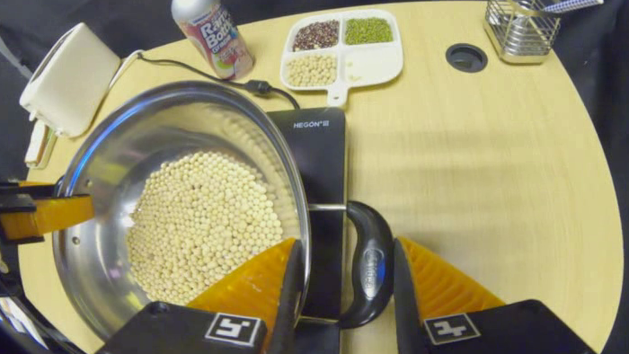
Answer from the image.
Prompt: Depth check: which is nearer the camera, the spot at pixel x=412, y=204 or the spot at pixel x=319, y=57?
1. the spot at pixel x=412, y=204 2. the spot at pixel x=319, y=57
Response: 1. the spot at pixel x=412, y=204

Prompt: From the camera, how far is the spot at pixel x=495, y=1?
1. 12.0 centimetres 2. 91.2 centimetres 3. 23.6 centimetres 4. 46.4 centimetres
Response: 3. 23.6 centimetres

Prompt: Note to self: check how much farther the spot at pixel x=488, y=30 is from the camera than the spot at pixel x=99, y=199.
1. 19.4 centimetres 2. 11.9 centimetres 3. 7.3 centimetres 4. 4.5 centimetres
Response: 4. 4.5 centimetres

